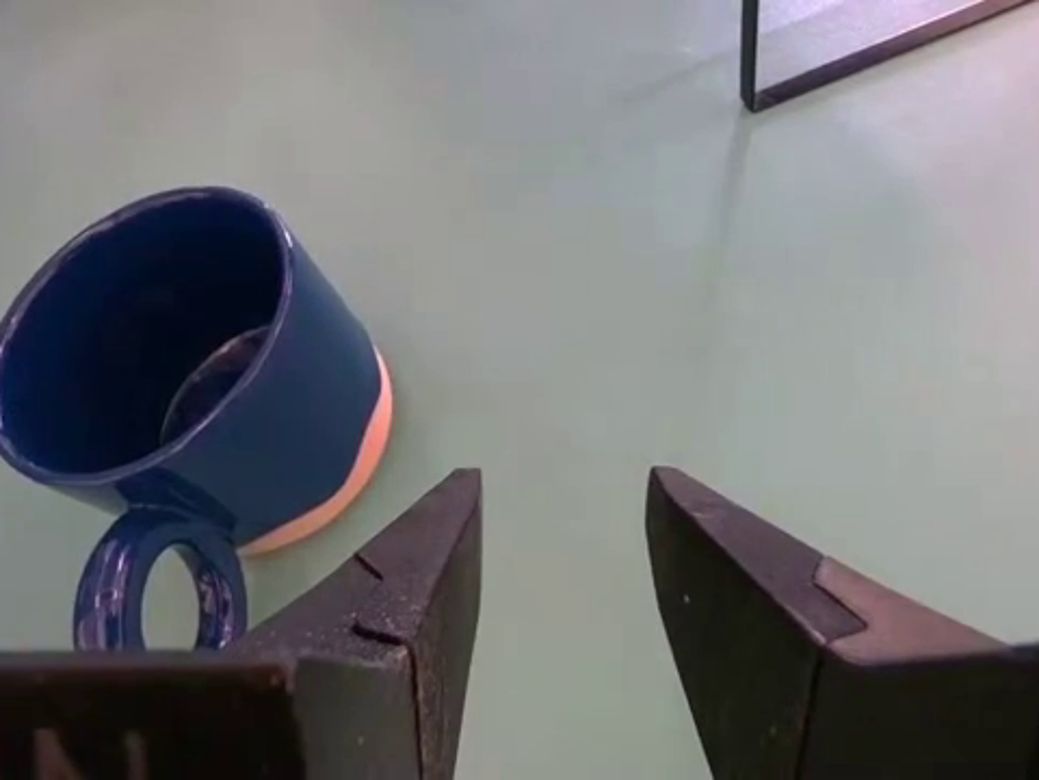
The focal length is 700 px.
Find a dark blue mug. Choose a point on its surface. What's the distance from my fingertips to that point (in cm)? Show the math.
Where the fingertips would meet: at (585, 512), depth ≈ 10.9 cm
Dark blue mug: at (187, 391), depth ≈ 28.5 cm
Forward = object depth - fingertip depth = 28.5 - 10.9 = 17.6 cm
Right of the fingertips ≈ -14.5 cm
Down from the fingertips ≈ -1.9 cm
Straight-line distance = √(forward² + right² + down²) = √(17.6² + (-14.5)² + (-1.9)²) = 22.9 cm
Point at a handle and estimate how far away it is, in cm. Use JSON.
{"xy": [154, 529], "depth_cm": 19.5}
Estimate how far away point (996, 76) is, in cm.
28.5
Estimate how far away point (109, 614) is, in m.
0.179
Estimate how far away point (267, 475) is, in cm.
21.6
